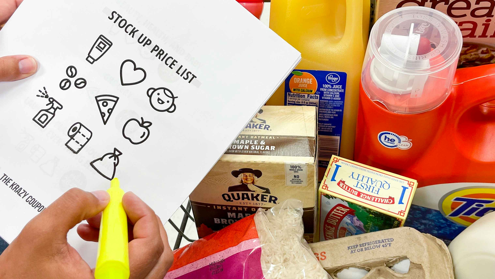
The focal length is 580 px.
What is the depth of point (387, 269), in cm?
64.6
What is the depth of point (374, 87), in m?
0.638
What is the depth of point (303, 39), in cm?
71.0
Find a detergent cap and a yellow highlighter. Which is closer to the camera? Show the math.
Detergent cap: at (411, 59), depth ≈ 59.8 cm
Yellow highlighter: at (112, 258), depth ≈ 47.7 cm
Compare the depths: 47.7 < 59.8
Closer to the camera: yellow highlighter
